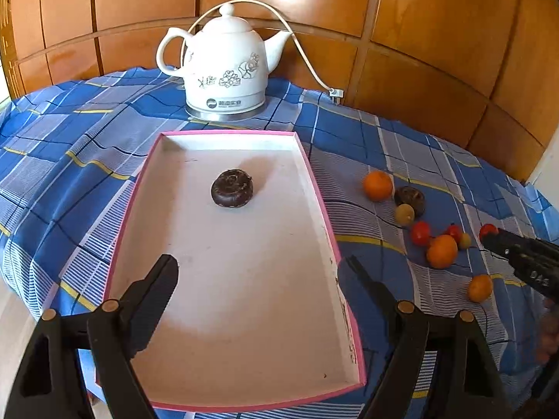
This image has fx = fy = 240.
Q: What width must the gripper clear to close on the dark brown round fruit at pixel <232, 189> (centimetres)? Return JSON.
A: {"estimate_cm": 4.2}
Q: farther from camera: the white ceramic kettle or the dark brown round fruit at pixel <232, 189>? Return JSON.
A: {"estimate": "white ceramic kettle"}
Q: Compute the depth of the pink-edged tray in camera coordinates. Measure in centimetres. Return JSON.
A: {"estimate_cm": 16.5}
